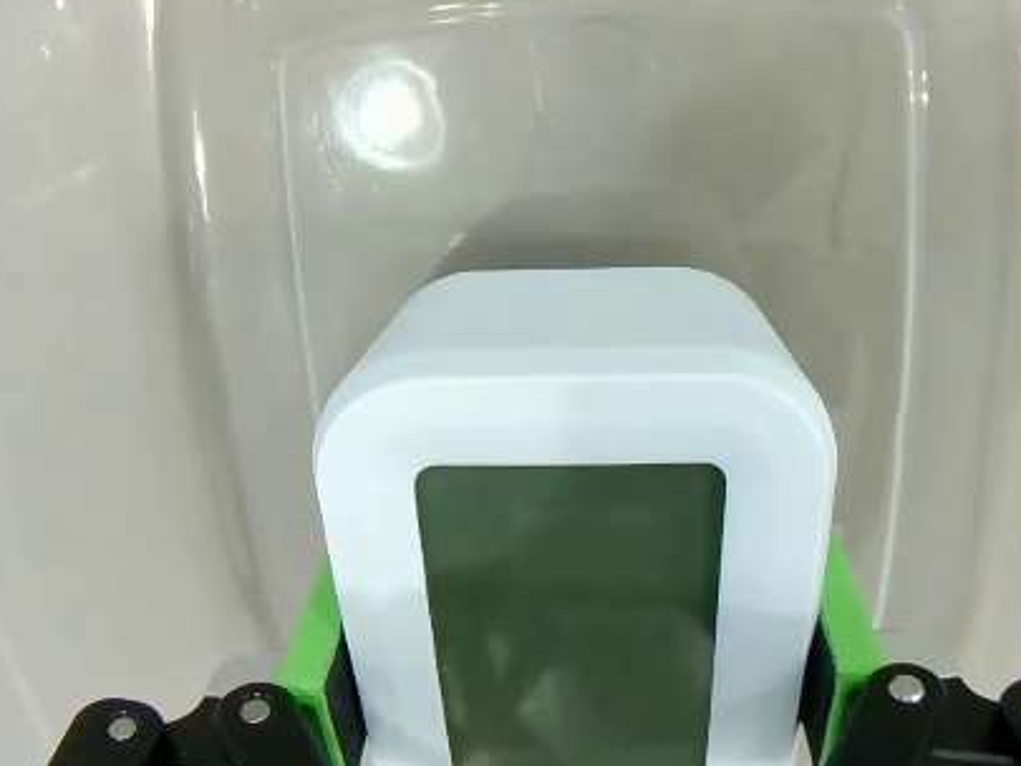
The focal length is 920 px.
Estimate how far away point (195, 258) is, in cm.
16.5
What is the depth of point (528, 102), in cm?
15.4
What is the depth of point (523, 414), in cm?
10.2
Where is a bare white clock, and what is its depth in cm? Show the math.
Pixel: (571, 570)
Endpoints: (336, 576), (822, 565)
Size in pixels = sqrt((822 - 336)**2 + (576 - 565)**2) = 486 px
True size ~ 6.0 cm
Distance from the camera = focal length * true size / size in pixels = 920 * 6.0 / 486 = 11.4 cm
